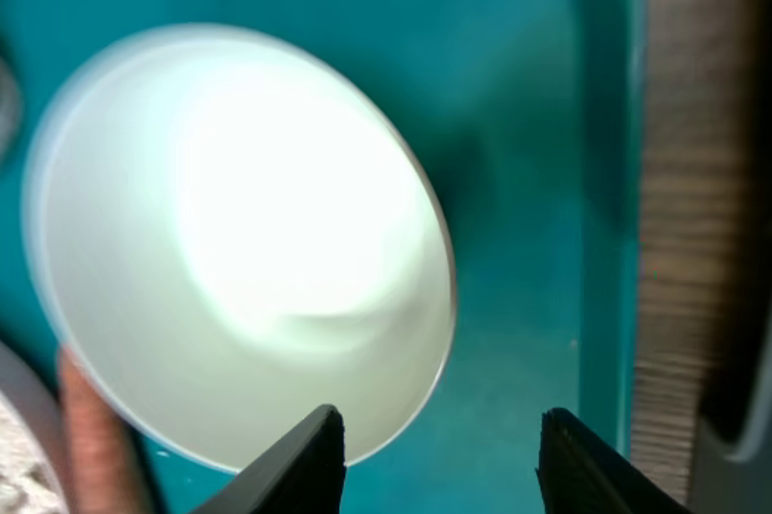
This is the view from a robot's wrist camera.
- aim check on the teal plastic tray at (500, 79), tolerance 30 mm
- no
- Up or down, going by the wrist camera, to point the end effector at the round white bowl at (235, 230)?
- up
- The teal plastic tray — how far ahead of the fingertips along the approach axis?
- 89 mm
- I'd like the distance from the camera to the round white bowl at (235, 230).
- 164 mm
